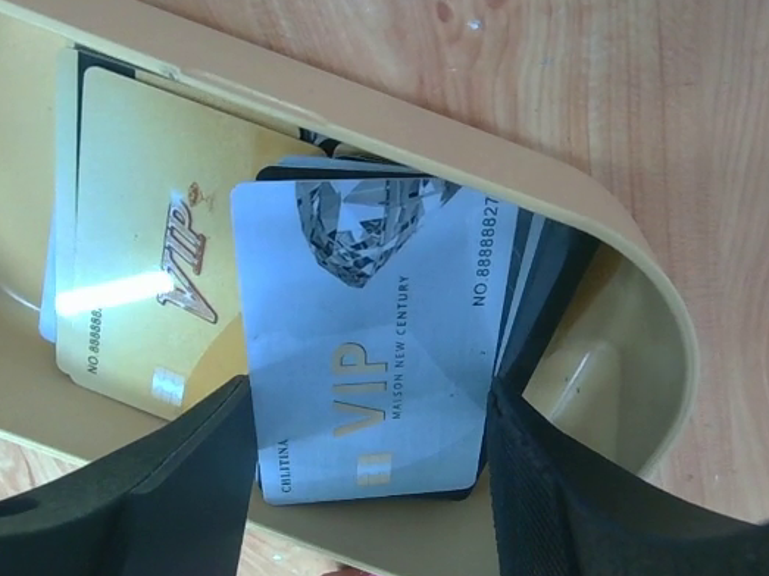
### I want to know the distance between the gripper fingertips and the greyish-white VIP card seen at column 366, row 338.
Approximately 0.024 meters.

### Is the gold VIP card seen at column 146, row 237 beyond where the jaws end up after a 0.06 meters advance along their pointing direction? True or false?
False

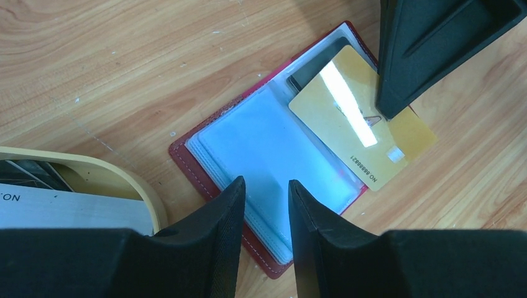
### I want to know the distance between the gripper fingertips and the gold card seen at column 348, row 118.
Approximately 0.071 meters.

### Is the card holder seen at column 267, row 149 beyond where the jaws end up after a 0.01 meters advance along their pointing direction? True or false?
True

